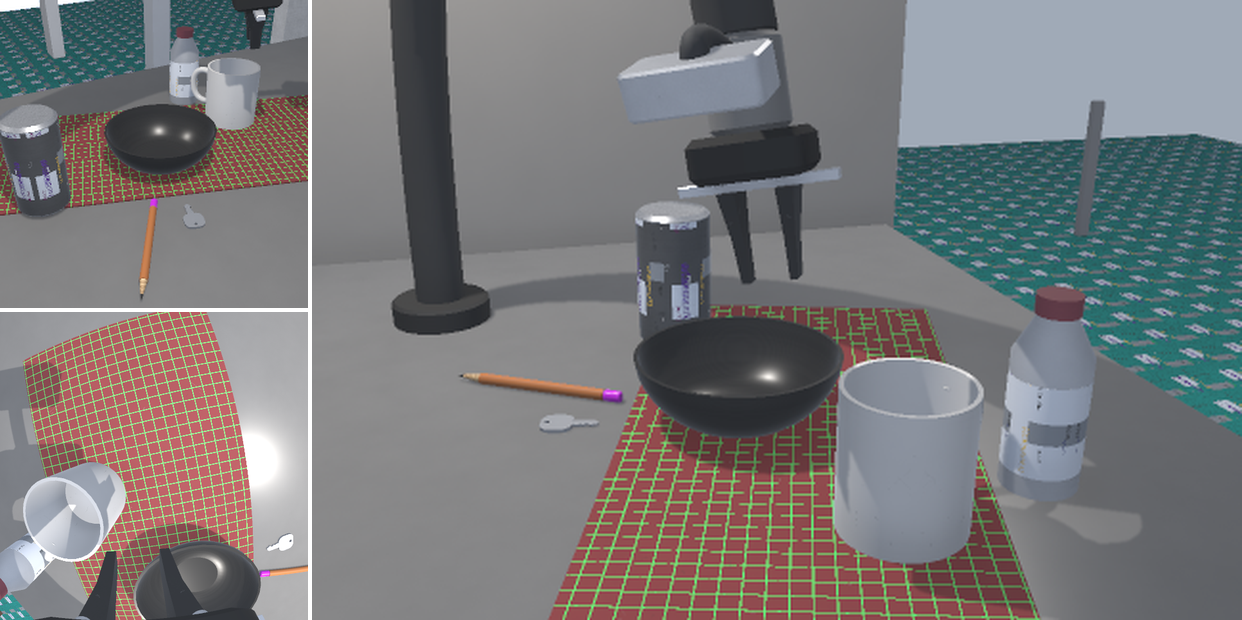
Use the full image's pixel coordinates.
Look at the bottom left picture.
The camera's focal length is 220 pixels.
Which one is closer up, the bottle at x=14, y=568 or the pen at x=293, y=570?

bottle

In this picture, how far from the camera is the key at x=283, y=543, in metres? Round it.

0.26

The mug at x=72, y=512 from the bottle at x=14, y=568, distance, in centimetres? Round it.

11

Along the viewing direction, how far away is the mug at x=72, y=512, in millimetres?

274

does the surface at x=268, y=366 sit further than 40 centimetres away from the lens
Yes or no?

No

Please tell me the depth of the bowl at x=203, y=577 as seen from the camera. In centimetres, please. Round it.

28

